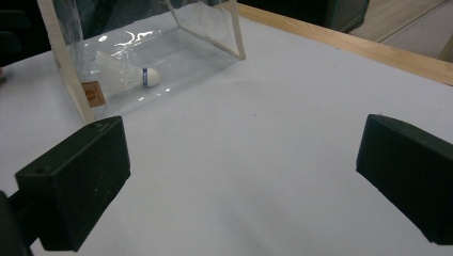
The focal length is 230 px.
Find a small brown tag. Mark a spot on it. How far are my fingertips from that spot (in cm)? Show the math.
Where the fingertips would meet: pixel (244, 141), depth ≈ 11.2 cm
Small brown tag: pixel (92, 94), depth ≈ 26.9 cm
Forward = object depth − fingertip depth = 26.9 − 11.2 = 15.7 cm
Right of the fingertips ≈ -16.4 cm
Down from the fingertips ≈ -4.5 cm
Total distance = √(forward² + right² + down²) = √(15.7² + (-16.4)² + (-4.5)²) = 23.1 cm
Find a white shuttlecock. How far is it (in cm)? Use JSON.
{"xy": [125, 73], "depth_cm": 32.1}
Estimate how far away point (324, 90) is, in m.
0.30
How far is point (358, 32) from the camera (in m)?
1.87
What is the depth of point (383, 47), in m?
0.40
